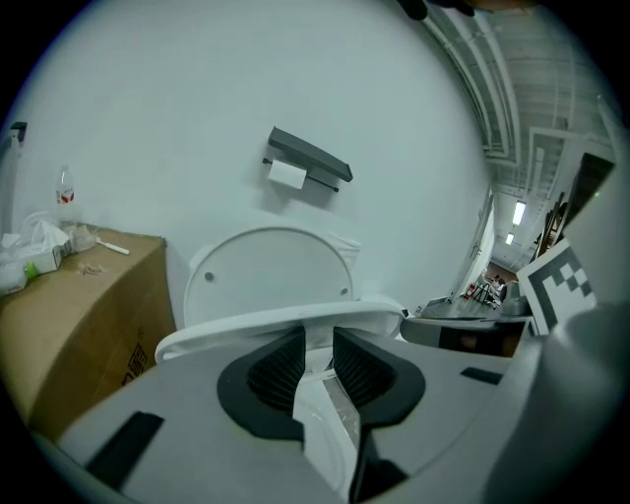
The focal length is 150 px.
Question: How much is the distance from the point at <403, 144> to the point at <257, 185>?
A) 52.9 in
B) 27.2 in
C) 200.5 in
D) 103.0 in
Answer: B) 27.2 in

Question: Depth estimate for the point at <362, 207>, please.
A) 14.1 in
B) 24.5 in
Answer: B) 24.5 in

Question: how far away is the point at <403, 144> from the camera in this shot
A) 22.1 in
B) 41.1 in
Answer: A) 22.1 in

